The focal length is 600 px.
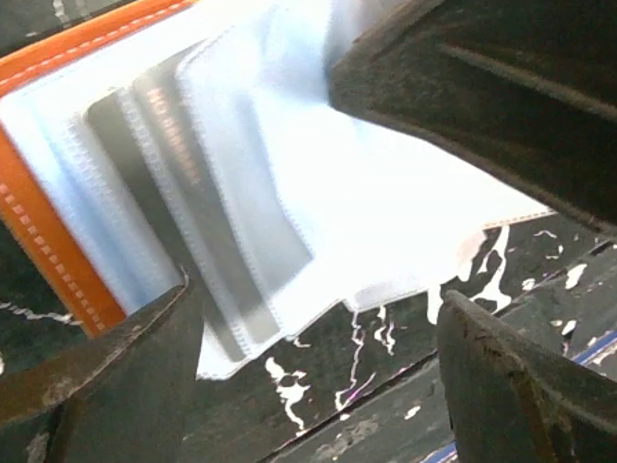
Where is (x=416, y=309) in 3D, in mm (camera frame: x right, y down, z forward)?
(41, 29, 222)

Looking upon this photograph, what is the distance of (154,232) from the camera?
15.7 cm

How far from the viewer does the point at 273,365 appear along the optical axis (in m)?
0.203

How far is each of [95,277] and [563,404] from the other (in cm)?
11.9

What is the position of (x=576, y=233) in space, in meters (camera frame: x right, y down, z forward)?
(0.113, 0.001, 0.248)

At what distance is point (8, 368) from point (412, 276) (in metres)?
0.129

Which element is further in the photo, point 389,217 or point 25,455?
point 389,217

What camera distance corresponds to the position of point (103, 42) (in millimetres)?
131

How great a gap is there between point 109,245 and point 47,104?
0.039 m

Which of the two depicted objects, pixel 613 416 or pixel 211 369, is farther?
pixel 211 369

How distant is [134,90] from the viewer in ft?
0.453

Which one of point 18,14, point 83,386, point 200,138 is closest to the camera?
point 83,386

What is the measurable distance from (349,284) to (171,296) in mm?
77

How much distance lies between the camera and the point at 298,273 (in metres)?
0.186

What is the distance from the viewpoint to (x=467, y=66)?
0.396 feet

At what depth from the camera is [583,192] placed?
11.4 cm

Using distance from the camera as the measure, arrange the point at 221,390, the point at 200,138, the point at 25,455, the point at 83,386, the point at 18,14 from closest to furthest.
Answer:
1. the point at 25,455
2. the point at 83,386
3. the point at 18,14
4. the point at 200,138
5. the point at 221,390

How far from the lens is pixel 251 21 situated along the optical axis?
0.460ft

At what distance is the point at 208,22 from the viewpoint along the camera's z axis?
13.8 centimetres

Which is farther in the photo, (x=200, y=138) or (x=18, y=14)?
(x=200, y=138)

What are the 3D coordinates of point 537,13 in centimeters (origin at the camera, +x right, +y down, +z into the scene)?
(4.1, -3.9, 10.6)

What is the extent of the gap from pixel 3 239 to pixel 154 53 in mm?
57

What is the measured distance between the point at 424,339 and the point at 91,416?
0.170 m
